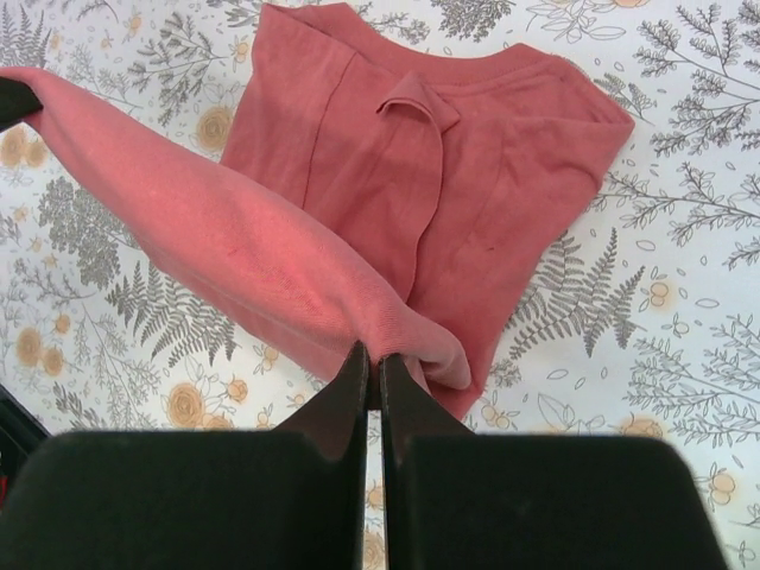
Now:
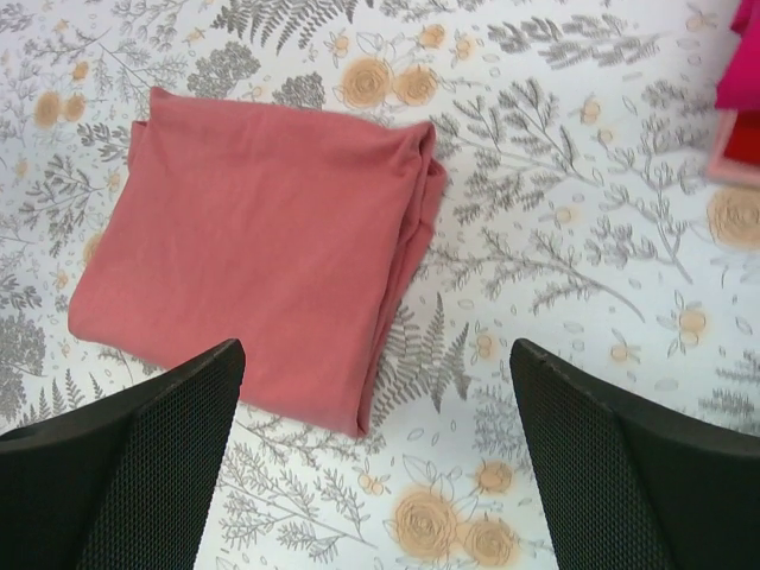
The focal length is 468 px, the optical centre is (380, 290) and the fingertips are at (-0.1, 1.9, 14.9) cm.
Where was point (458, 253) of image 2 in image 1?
[648, 187]
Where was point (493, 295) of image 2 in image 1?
[681, 240]
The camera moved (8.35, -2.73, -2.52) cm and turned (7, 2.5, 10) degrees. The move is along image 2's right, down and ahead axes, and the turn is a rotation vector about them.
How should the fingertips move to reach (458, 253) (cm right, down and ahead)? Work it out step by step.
Same point in image 1: (648, 187)
Lens distortion: small
With the camera's turn undone = (648, 187) rotated by (-7, -2.5, -10) degrees = (600, 206)
Parallax in x = 600 − 458 = 142 px
Pixels from centre = 600 − 380 = 220 px
Depth = (focal length × move right − pixels from centre × move ahead) ÷ parallax = (468 × 8.35 − 220 × (-2.52)) ÷ 142 = (3907.8 − (-554.4)) ÷ 142 = 4462.2 ÷ 142 = 31.4 cm
Right of the camera = (x − centre x) × depth ÷ focal length = (458 − 380) × 31.4 ÷ 468 = 5.2 cm
Down from the camera = (y − centre y) × depth ÷ focal length = (253 − 290) × 31.4 ÷ 468 = -2.5 cm
Offset = (right, down, depth) − fingertips = (5.2, -2.5, 31.4) − (-0.1, 1.9, 14.9) = (5.3, -4.4, 16.5) cm
Would the fingertips close on that exact spot? no
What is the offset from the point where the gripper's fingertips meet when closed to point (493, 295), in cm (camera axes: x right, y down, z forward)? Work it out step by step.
Same point in image 1: (681, 240)
Lens distortion: small
With the camera's turn undone = (681, 240) rotated by (-7, -2.5, -10) degrees = (642, 250)
Parallax in x = 642 − 493 = 149 px
Pixels from centre = 642 − 380 = 262 px
Depth = (focal length × move right − pixels from centre × move ahead) ÷ parallax = (468 × 8.35 − 262 × (-2.52)) ÷ 149 = (3907.8 − (-660.24)) ÷ 149 = 4568.04 ÷ 149 = 30.7 cm
Right of the camera = (x − centre x) × depth ÷ focal length = (493 − 380) × 30.7 ÷ 468 = 7.4 cm
Down from the camera = (y − centre y) × depth ÷ focal length = (295 − 290) × 30.7 ÷ 468 = 0.3 cm
Offset = (right, down, depth) − fingertips = (7.4, 0.3, 30.7) − (-0.1, 1.9, 14.9) = (7.5, -1.6, 15.8) cm
Would the fingertips close on that exact spot? no
